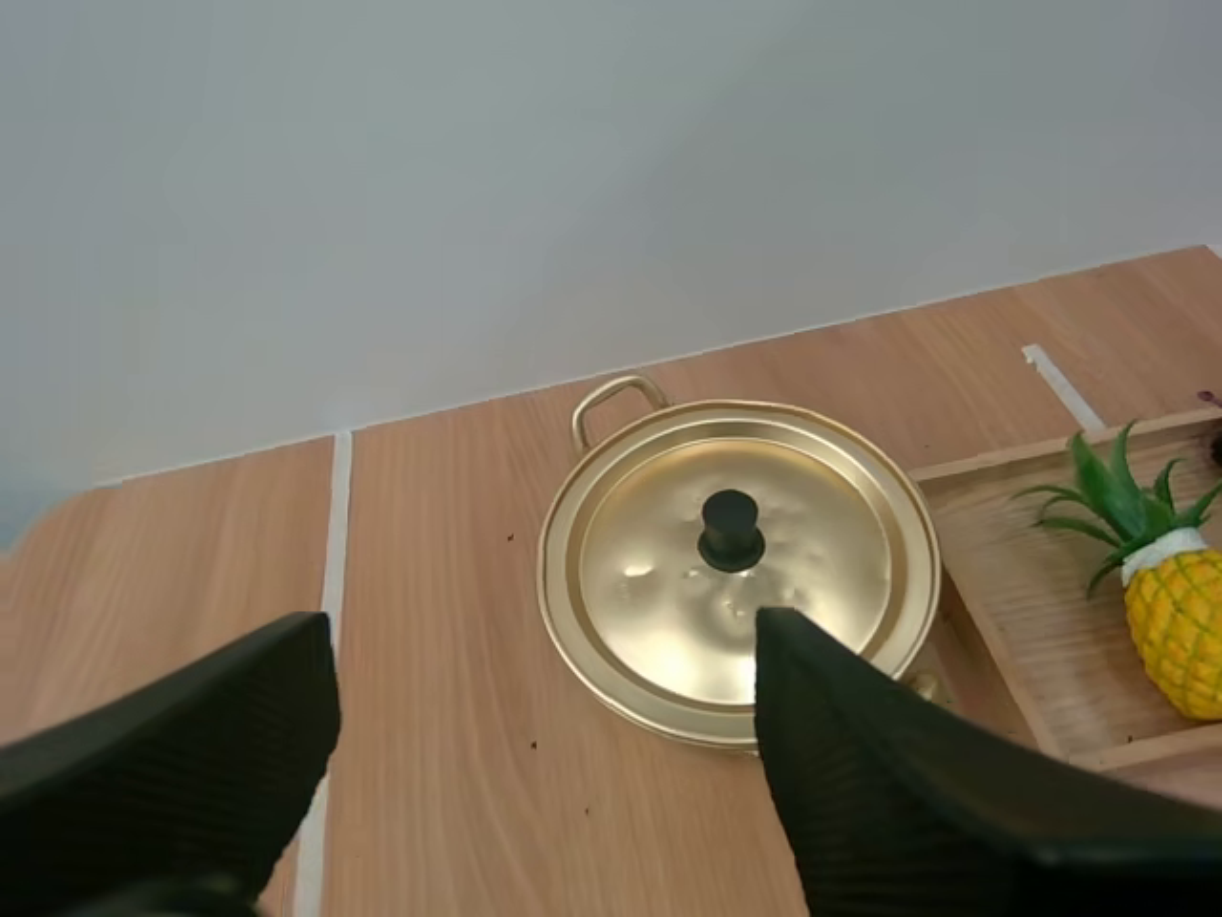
Longest side of the black knob at (732,530) — how long? 0.034m.
Depth estimate for the black knob at (732,530), please. 0.295m.
What would you say the width of the black knob at (732,530) is? 0.024m.
